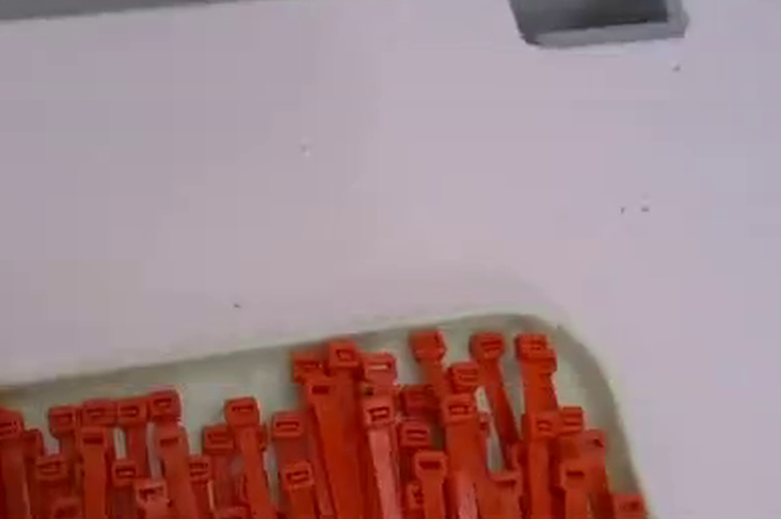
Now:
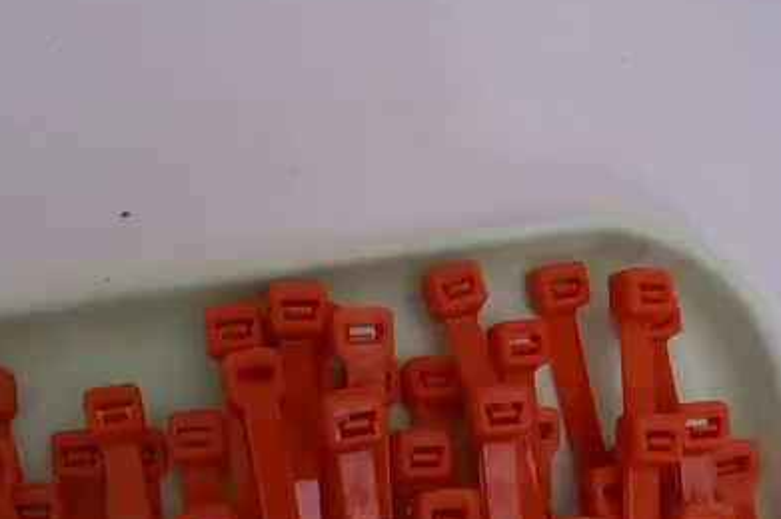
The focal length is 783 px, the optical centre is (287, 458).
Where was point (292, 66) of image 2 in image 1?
[330, 221]
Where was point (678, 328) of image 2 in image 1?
[555, 368]
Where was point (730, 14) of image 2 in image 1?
[579, 191]
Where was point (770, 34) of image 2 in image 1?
[603, 202]
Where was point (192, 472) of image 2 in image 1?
[287, 444]
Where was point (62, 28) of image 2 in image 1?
[198, 200]
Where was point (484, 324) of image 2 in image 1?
[445, 364]
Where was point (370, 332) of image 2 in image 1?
[384, 367]
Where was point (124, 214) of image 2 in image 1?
[237, 304]
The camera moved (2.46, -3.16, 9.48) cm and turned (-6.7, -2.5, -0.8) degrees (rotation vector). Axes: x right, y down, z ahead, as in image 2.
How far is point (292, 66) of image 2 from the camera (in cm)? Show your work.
Match in image 1: (330, 221)
Lens distortion: small
Corrected for the turn = (330, 221) rotated by (6.7, 2.5, 0.8) degrees = (371, 117)
Disparity in x = 371 − 292 = 79 px
Pixels from centre = 371 − 287 = 84 px
Depth = (focal length × move right − pixels from centre × move ahead) / disparity = (783 × 2.46 − 84 × 9.48) / 79 = (1926.18 − 796.32) / 79 = 1129.86 / 79 = 14.3 cm
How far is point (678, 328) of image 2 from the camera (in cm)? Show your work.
Match in image 1: (555, 368)
Lens distortion: small
Corrected for the turn = (555, 368) rotated by (6.7, 2.5, 0.8) degrees = (602, 275)
Disparity in x = 602 − 678 = -76 px
Pixels from centre = 602 − 287 = 315 px
Depth = (focal length × move right − pixels from centre × move ahead) / disparity = (783 × 2.46 − 315 × 9.48) / (-76) = (1926.18 − 2986.2) / (-76) = -1060.02 / (-76) = 13.9 cm
